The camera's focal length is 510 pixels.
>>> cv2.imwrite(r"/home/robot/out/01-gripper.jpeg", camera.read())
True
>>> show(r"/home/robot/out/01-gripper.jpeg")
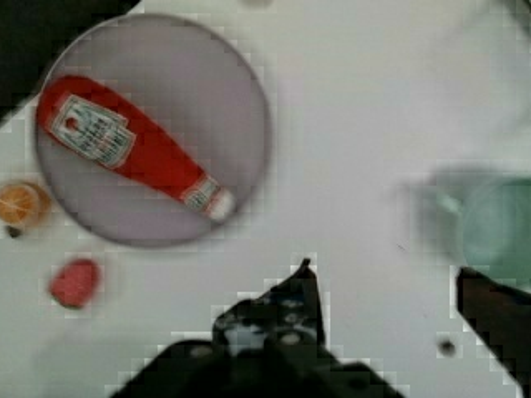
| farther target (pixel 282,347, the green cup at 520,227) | The green cup at 520,227 |
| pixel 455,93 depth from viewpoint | 555 millimetres |
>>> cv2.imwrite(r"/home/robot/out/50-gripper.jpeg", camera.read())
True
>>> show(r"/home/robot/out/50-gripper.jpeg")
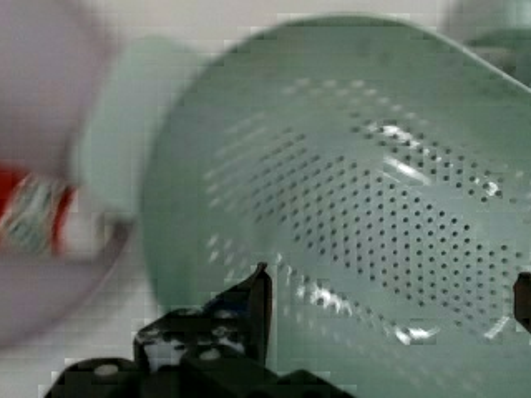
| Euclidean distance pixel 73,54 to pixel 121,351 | 180 millimetres |
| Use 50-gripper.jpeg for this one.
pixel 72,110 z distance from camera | 317 millimetres |
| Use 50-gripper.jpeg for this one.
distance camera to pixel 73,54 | 319 millimetres |
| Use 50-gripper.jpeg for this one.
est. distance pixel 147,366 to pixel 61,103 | 255 millimetres |
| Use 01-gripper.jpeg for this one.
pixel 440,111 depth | 555 millimetres |
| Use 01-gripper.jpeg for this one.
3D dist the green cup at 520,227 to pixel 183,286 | 371 millimetres |
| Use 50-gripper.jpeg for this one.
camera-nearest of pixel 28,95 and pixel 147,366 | Pixel 147,366 |
